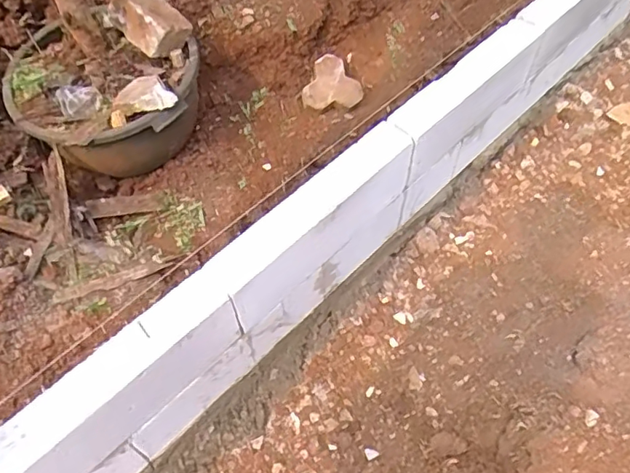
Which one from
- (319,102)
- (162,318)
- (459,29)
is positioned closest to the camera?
(162,318)

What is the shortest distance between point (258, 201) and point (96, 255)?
1.595ft

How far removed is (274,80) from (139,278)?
0.775m

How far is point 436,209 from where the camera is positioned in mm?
1769

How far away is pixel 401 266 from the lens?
1674 millimetres

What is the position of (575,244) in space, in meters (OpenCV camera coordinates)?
(0.775, 0.023, 1.625)

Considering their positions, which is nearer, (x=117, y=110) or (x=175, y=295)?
(x=175, y=295)

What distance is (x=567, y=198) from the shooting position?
178.3 cm

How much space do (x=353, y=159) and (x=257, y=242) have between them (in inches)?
12.68

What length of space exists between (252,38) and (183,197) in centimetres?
56.7

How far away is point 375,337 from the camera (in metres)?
1.563

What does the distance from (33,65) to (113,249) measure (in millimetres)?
558

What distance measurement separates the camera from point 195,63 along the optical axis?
151.9cm

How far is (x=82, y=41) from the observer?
4.652ft

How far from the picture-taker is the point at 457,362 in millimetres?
1482

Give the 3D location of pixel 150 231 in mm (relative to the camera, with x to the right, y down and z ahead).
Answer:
(-473, -16, 1573)

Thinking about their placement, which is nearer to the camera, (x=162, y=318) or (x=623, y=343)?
(x=162, y=318)

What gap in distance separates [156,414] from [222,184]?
0.745 meters

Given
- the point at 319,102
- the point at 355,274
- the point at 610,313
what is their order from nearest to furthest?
the point at 610,313 → the point at 355,274 → the point at 319,102

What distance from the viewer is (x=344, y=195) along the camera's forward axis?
1.250m

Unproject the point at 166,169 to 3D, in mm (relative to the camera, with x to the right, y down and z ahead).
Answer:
(-446, -202, 1635)

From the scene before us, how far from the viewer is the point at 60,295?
1430mm

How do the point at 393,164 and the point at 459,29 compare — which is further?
the point at 459,29
